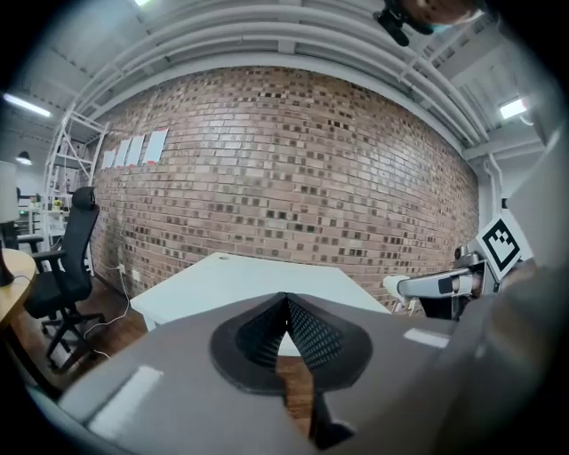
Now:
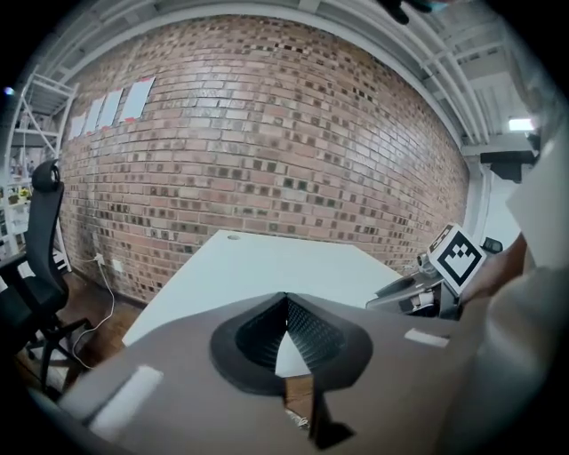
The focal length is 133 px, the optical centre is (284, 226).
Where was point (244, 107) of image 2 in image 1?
[234, 155]
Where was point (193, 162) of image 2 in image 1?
[198, 199]
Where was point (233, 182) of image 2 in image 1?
[227, 215]
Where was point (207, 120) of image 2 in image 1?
[207, 167]
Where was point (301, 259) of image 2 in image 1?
[270, 277]
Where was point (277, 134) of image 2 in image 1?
[260, 175]
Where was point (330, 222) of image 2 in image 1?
[311, 246]
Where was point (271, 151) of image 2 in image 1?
[255, 189]
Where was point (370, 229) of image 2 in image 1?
[356, 251]
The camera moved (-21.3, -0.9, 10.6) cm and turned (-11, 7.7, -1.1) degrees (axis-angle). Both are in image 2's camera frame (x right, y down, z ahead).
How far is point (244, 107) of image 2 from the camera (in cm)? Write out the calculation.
In image 1: (234, 155)
Lens distortion: too large to triangulate
Depth ≈ 53.2 cm
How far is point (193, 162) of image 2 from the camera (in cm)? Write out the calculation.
In image 1: (198, 199)
Lens distortion: too large to triangulate
Depth ≈ 55.5 cm
